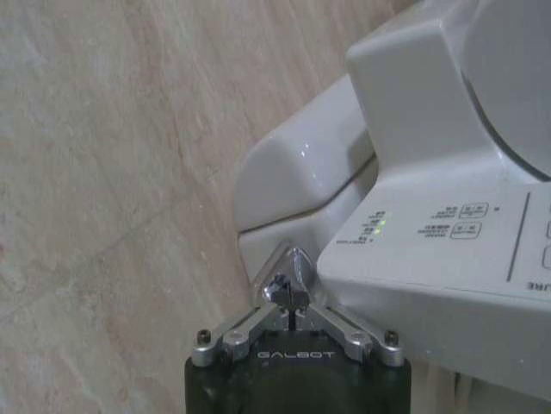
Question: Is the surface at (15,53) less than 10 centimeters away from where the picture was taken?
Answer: no

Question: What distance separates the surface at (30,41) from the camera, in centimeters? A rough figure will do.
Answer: 30 centimeters

